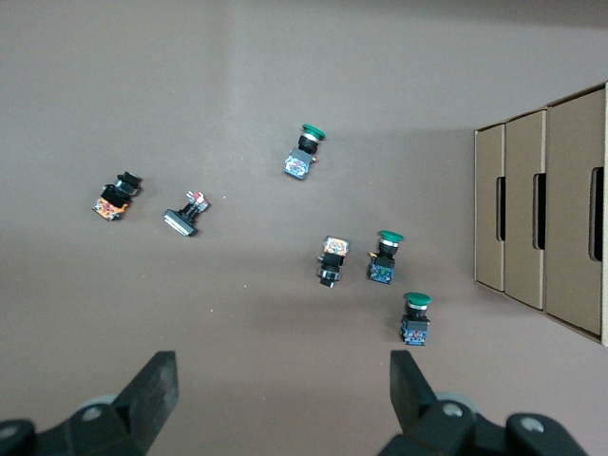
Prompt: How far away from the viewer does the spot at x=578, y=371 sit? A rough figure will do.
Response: The spot at x=578, y=371 sits about 0.61 m away.

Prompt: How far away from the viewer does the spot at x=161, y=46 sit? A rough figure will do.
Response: The spot at x=161, y=46 sits about 0.56 m away.

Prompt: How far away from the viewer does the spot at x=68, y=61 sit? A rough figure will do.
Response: The spot at x=68, y=61 sits about 0.56 m away.

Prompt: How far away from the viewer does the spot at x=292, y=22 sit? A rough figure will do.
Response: The spot at x=292, y=22 sits about 0.56 m away.

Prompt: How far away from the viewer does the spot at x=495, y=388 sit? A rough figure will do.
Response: The spot at x=495, y=388 sits about 0.61 m away.

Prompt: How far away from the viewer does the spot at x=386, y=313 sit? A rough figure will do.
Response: The spot at x=386, y=313 sits about 0.60 m away.

